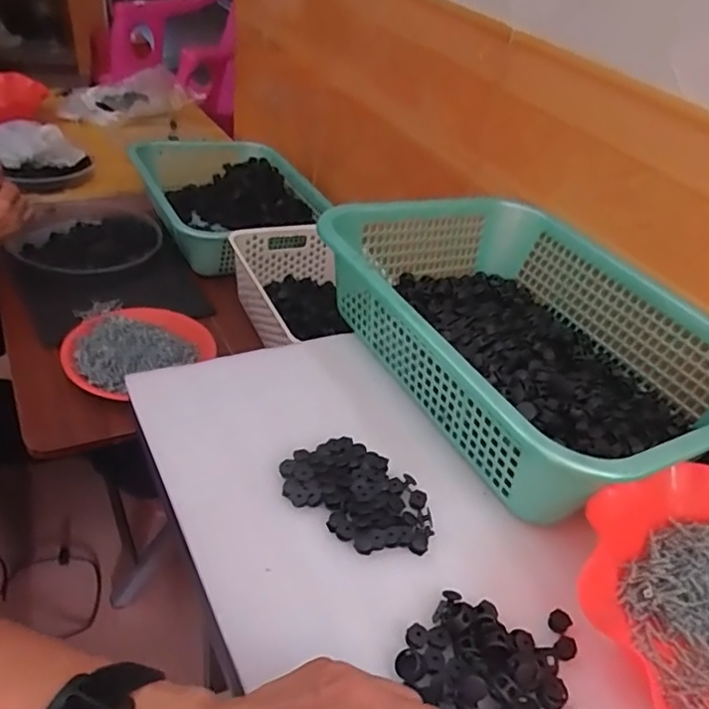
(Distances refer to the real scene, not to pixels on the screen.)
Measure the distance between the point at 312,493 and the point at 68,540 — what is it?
92.2cm

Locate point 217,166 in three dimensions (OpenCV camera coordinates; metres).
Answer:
(-0.280, -0.384, 1.272)

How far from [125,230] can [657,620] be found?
954mm

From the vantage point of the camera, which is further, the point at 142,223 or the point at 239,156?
the point at 239,156

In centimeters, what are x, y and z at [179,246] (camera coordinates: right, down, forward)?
(-28.5, -17.6, 100.7)

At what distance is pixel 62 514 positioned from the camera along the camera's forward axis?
114.5 centimetres

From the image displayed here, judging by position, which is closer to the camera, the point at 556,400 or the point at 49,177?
the point at 556,400

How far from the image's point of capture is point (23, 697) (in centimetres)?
28.3

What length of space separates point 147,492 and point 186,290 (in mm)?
346

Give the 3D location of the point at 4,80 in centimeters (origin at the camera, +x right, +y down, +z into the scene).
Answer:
(-75.8, -59.3, 137.0)

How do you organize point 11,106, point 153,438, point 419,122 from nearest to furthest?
point 153,438
point 11,106
point 419,122

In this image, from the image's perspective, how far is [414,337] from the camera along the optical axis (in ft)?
1.62

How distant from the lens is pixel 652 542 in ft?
1.38

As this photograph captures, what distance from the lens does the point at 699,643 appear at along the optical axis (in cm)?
38.0

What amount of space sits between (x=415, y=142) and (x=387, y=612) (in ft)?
5.31

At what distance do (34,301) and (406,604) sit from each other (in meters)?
0.74

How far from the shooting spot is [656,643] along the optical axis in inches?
15.10

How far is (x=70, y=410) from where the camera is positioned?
761 mm

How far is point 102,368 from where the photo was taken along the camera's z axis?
0.79 metres

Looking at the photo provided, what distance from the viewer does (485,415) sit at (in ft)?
1.44

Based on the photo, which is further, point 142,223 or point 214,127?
point 214,127

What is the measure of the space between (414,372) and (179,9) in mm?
2112

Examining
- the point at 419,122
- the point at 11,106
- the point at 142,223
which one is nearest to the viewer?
the point at 142,223
